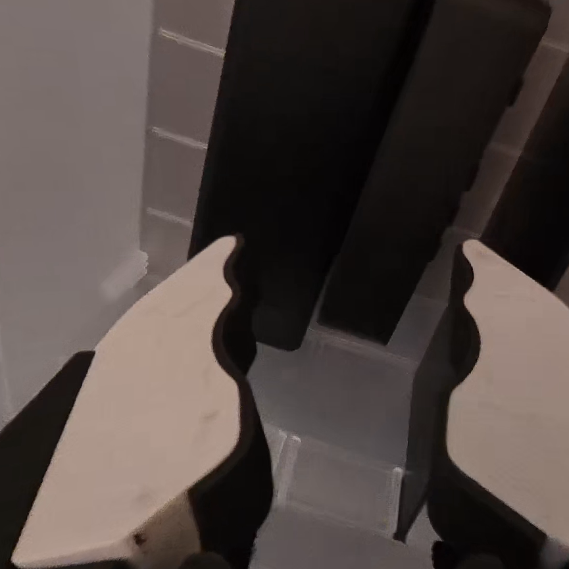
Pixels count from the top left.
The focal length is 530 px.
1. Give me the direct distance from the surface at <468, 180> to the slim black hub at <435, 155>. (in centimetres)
Roughly 1.1 cm.
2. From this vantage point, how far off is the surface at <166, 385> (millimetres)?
Roughly 88 mm.
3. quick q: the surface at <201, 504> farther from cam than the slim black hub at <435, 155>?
Nope.
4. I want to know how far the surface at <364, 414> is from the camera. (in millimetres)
Roughly 225 mm.
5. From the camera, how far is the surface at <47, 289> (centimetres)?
Roughly 18.4 cm.
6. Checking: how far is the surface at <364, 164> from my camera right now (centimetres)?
Roughly 15.6 cm.
